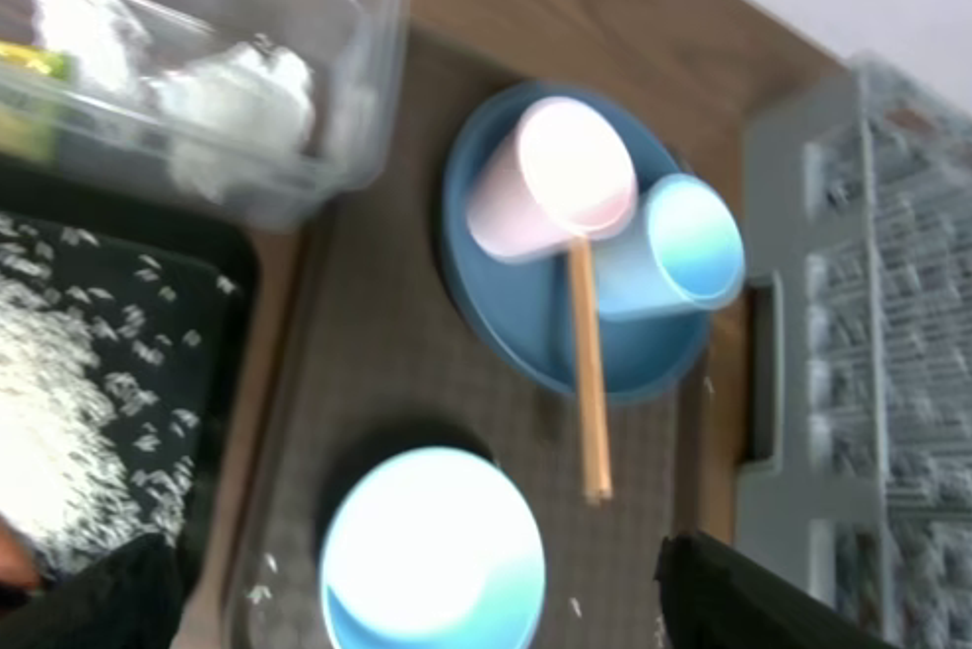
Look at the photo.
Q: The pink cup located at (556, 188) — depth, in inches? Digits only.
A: 13.8
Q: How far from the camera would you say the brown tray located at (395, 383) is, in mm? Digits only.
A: 373
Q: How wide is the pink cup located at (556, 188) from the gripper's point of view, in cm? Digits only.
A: 9.3
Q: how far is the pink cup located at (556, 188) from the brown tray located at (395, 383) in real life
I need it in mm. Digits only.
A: 142
